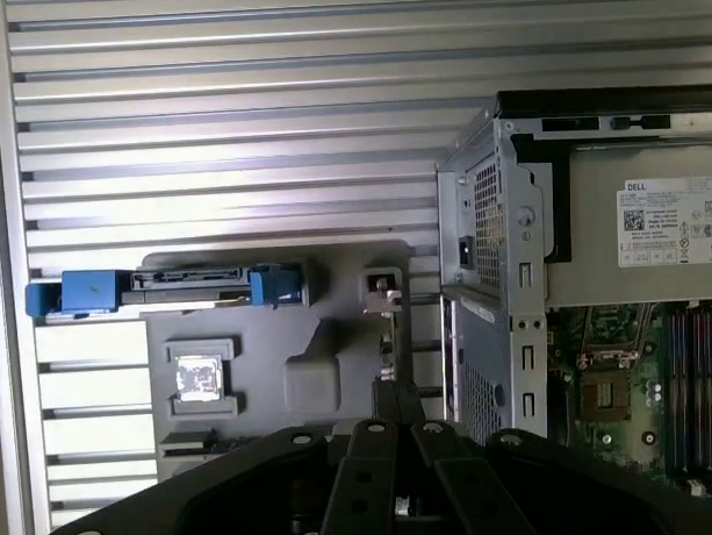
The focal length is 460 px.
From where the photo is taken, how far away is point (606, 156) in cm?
22.1

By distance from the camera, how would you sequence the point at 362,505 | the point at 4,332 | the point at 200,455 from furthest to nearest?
1. the point at 4,332
2. the point at 200,455
3. the point at 362,505

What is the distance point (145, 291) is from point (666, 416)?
1.316 feet

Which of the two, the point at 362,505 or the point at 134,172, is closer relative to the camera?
the point at 362,505

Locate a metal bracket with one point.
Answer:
(382, 287)

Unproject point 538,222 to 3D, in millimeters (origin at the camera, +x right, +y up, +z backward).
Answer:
(83, 20, -207)

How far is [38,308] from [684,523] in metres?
0.249

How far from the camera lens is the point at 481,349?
0.856 feet

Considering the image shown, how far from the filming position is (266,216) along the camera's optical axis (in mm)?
377

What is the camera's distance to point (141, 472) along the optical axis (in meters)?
0.386

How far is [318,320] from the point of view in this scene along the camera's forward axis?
37.4 centimetres

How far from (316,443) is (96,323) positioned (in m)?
0.342

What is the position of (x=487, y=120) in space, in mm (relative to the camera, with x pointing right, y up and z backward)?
(64, 72, -224)

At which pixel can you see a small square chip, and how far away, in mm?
(199, 376), 364 mm

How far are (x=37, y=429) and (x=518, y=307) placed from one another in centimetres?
40.2

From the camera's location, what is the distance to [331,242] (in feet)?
1.237

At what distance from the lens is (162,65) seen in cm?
37.3

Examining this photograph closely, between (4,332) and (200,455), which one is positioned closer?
(200,455)

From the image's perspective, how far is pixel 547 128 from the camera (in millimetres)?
210
